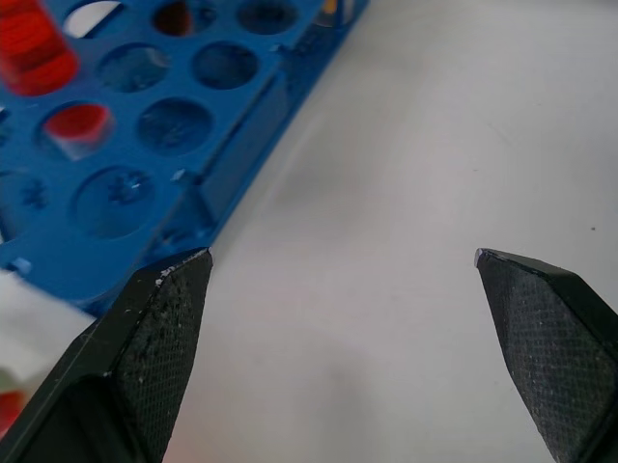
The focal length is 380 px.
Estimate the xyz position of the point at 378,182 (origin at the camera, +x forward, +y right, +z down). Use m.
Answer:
(0.181, 0.032, -0.024)

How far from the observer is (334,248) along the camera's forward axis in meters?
0.166

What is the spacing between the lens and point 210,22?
0.171 metres

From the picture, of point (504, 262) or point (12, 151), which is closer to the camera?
point (504, 262)

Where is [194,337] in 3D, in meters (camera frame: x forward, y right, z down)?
(0.087, -0.026, 0.024)

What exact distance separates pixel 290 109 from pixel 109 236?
0.348 feet

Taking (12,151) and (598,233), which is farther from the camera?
(598,233)

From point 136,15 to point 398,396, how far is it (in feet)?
0.622

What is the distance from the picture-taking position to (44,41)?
132 mm

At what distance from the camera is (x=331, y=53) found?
0.706 feet

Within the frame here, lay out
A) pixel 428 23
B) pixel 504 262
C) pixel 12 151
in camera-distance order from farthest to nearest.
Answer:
pixel 428 23 > pixel 12 151 > pixel 504 262

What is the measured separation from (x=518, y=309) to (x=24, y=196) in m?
0.175

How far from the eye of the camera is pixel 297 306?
15.5cm

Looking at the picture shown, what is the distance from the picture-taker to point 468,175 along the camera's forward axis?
7.18 inches

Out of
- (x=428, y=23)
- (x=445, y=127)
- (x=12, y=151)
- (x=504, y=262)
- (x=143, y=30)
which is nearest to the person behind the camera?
(x=504, y=262)

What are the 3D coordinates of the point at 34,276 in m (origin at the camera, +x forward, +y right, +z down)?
(0.115, -0.084, 0.013)

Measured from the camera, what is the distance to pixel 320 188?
17.9 cm

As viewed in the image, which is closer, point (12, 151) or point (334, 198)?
point (12, 151)

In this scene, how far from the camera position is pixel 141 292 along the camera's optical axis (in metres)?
0.069

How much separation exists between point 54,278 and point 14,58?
8.0 centimetres

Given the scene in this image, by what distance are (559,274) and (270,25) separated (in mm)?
155

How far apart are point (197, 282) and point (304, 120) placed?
0.428 ft

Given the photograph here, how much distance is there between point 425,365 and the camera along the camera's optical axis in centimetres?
14.4
